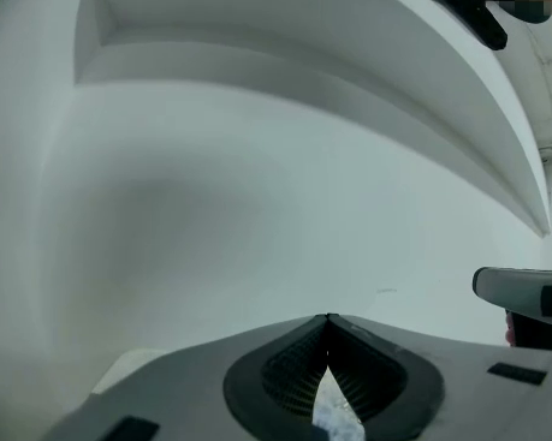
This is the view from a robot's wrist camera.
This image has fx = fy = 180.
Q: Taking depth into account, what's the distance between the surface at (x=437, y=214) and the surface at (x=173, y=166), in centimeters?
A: 48.1 centimeters
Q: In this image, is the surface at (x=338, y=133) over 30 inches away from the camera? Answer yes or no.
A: no
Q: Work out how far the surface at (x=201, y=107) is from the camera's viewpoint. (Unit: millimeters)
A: 229 millimeters
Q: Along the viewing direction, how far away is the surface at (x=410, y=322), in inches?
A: 10.4 inches
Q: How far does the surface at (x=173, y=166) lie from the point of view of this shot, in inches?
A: 8.6 inches
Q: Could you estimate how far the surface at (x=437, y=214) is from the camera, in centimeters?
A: 29.7 centimeters
